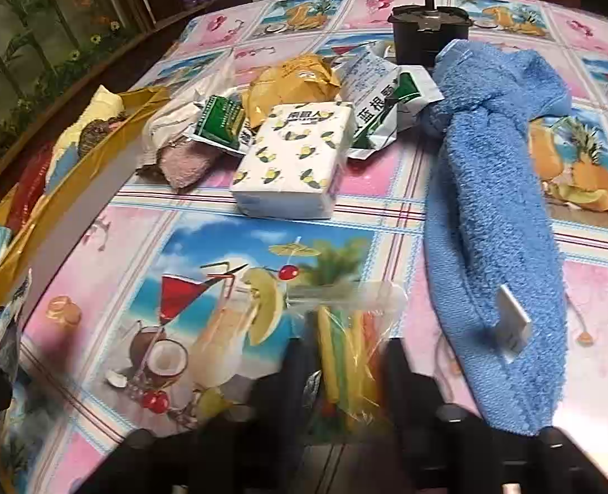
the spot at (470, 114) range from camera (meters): 0.144
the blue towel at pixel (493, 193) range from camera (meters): 0.123
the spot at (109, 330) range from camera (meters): 0.171
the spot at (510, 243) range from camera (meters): 0.116
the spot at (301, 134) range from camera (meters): 0.181
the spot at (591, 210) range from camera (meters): 0.133
